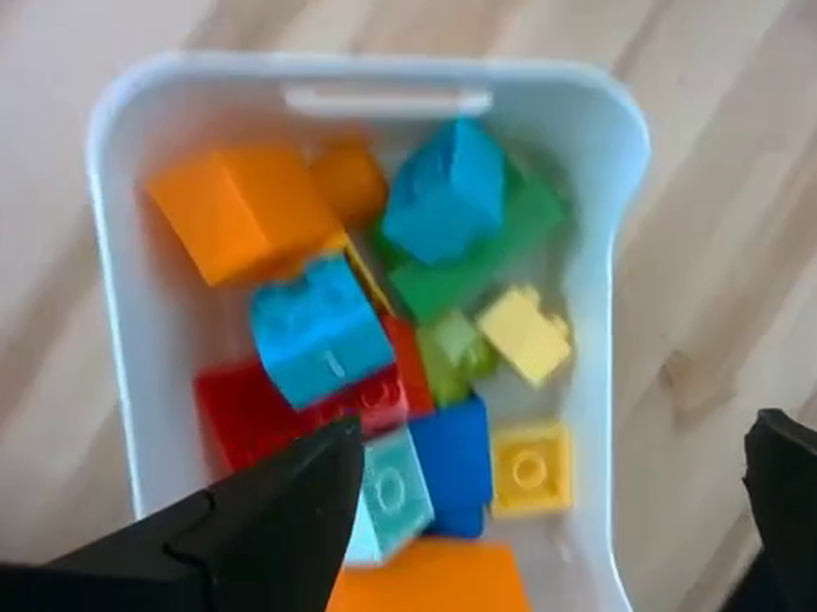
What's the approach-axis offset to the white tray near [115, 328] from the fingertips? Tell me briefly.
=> Around 1.3 in to go.
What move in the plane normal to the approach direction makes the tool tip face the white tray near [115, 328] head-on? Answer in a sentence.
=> You'd go 3.9 in to the left and 0.4 in up.
